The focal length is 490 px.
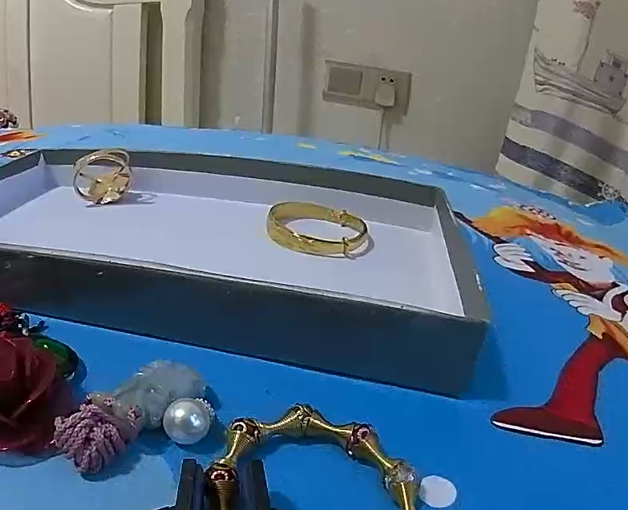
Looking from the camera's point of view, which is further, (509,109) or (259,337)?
(509,109)

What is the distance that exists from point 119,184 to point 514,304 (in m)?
0.258

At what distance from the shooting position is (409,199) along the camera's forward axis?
32.0cm

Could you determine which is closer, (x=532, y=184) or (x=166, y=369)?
(x=166, y=369)

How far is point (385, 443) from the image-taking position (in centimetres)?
14.7

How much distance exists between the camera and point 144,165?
331 millimetres

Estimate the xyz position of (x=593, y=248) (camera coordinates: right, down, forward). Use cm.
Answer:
(24.9, -1.8, 39.1)

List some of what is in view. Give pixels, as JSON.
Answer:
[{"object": "gold bracelet", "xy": [326, 478]}]

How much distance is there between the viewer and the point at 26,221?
0.275m

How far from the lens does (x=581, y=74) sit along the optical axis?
2.014 ft

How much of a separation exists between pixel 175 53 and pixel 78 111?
29.5cm

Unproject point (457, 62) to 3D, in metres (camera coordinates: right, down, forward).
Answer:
(0.303, -0.400, 0.937)

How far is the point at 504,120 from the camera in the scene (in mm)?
961

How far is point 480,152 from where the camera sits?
994 mm

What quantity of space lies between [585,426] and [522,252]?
18.0cm

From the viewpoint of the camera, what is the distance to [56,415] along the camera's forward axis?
124mm

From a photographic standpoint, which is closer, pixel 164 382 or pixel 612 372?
pixel 164 382

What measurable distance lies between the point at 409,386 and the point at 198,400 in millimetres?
78
